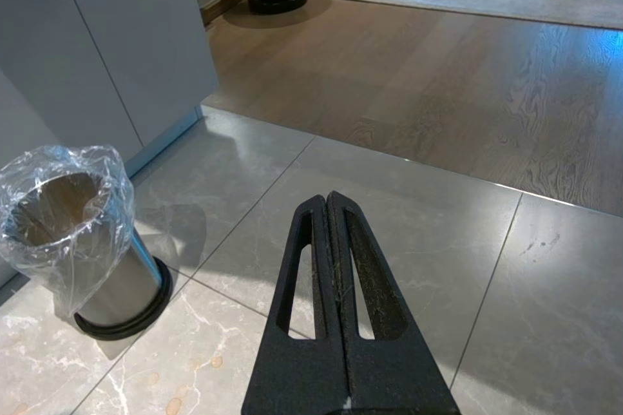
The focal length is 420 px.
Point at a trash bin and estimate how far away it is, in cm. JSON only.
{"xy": [58, 207], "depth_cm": 81.3}
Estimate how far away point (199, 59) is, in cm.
119.9
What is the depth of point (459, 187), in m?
1.046
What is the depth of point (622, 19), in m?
1.480
